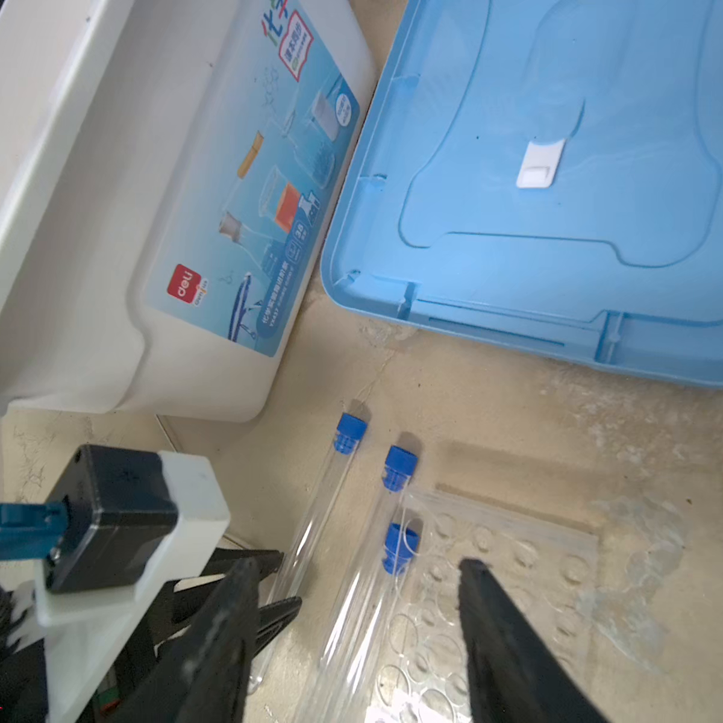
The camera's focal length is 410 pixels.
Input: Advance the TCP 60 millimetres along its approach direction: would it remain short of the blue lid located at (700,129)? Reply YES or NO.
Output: YES
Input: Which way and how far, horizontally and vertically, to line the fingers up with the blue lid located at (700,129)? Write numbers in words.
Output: one hundred fifty-seven millimetres to the right, then ninety-one millimetres up
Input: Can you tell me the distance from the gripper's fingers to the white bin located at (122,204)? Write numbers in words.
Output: one hundred seventy-one millimetres
